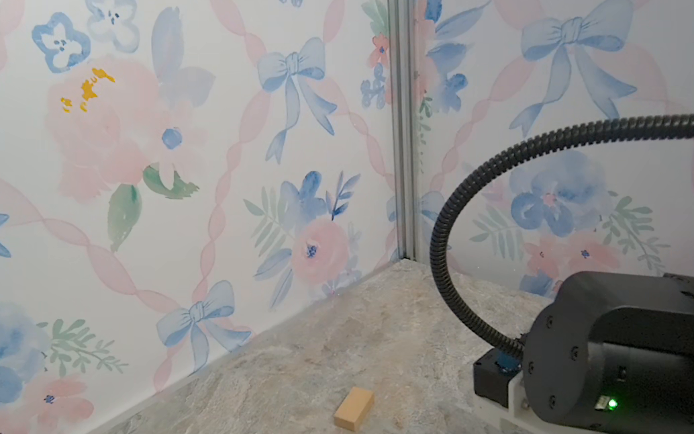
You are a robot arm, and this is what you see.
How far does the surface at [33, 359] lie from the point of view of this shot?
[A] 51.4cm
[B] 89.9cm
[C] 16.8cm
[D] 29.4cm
A
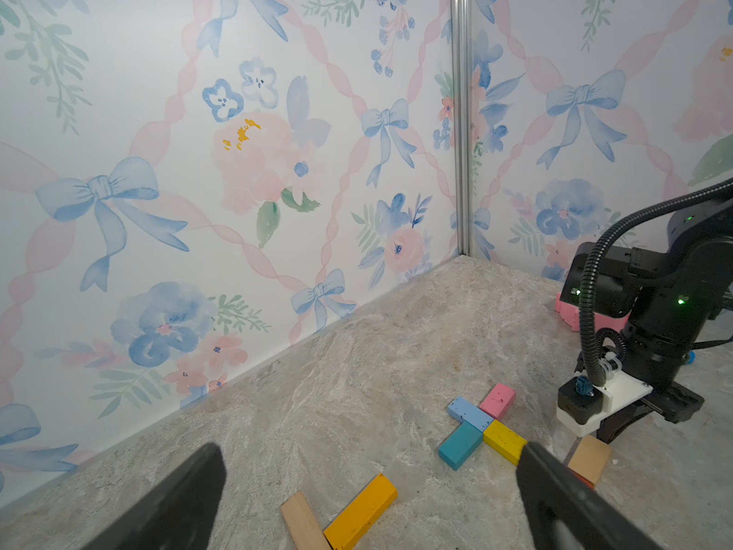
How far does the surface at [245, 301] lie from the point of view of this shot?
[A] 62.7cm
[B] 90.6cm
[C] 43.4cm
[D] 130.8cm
A
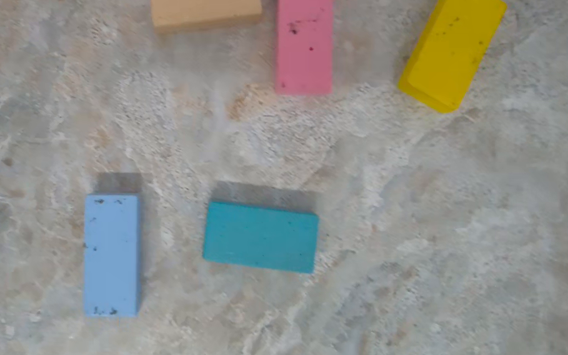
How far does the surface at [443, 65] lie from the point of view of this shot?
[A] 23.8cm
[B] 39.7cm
A
